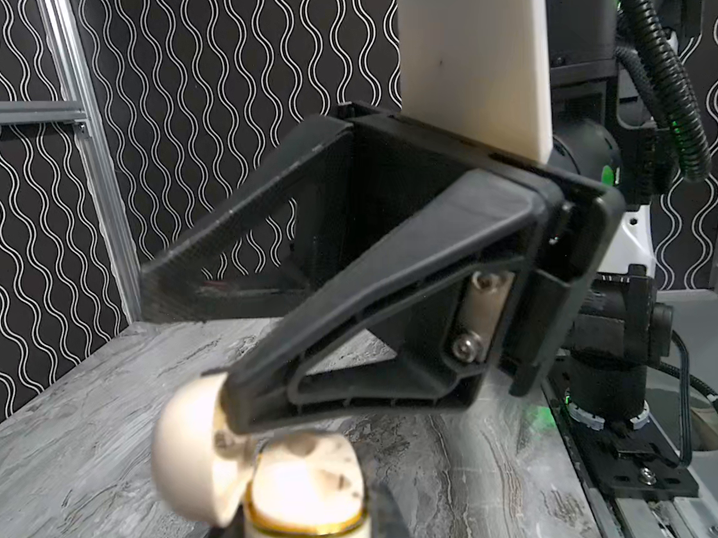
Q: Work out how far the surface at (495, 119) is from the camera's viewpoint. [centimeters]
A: about 12.6 cm
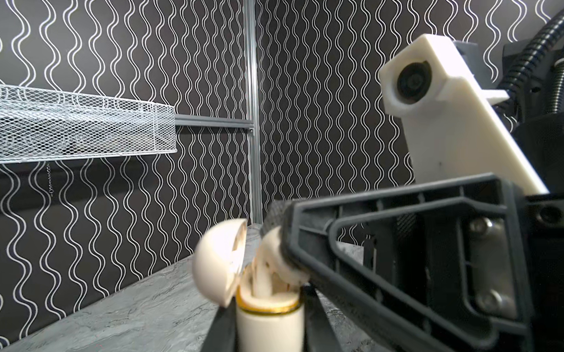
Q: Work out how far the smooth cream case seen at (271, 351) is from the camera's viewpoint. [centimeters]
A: about 6.6 cm
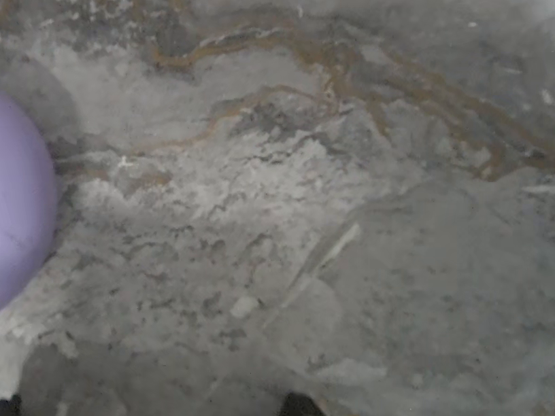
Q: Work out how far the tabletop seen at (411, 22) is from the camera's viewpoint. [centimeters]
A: about 11.6 cm
